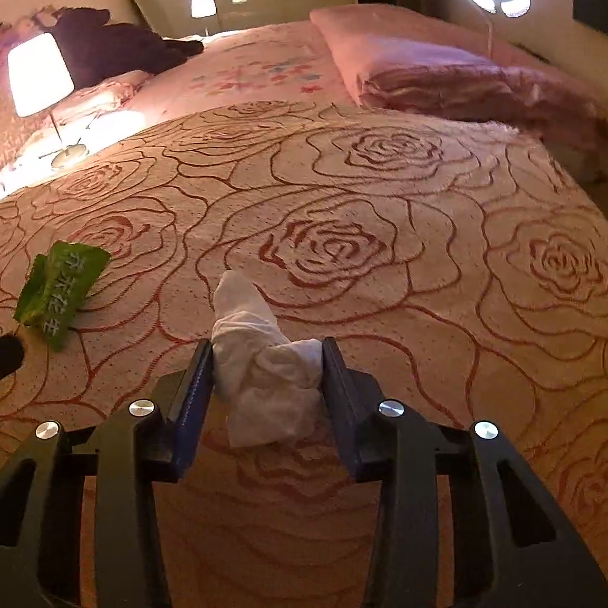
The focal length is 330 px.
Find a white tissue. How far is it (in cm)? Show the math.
Location: (268, 375)
Edges: (214, 360), (321, 351)
Size in the image = sqrt((321 - 214)^2 + (360 - 351)^2) = 107 px
Real size ≈ 3.6 cm
Depth = focal length * real size / size in the image = 330 * 3.6 / 107 = 11.1 cm
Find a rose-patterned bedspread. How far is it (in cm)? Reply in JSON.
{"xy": [461, 273], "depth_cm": 14.3}
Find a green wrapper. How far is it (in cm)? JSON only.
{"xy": [63, 276], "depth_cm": 14.7}
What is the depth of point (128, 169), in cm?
25.7
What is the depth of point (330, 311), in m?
0.141
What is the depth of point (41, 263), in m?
0.157
